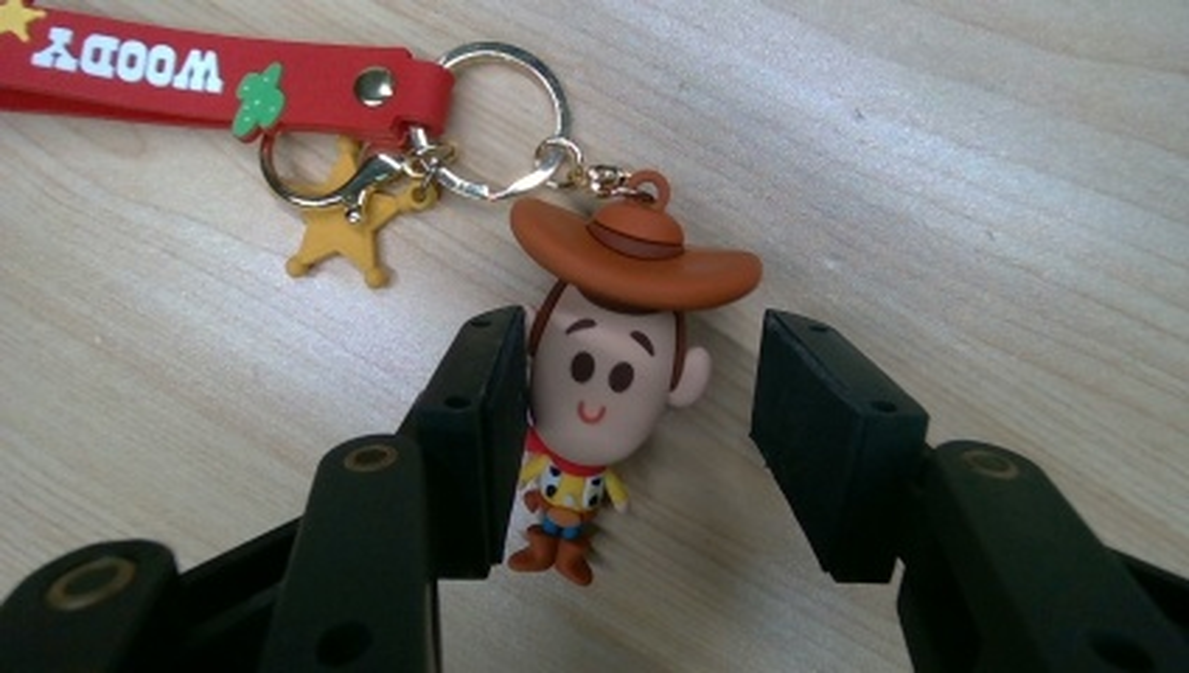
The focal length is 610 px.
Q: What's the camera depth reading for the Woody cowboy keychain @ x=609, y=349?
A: 9.6 cm.
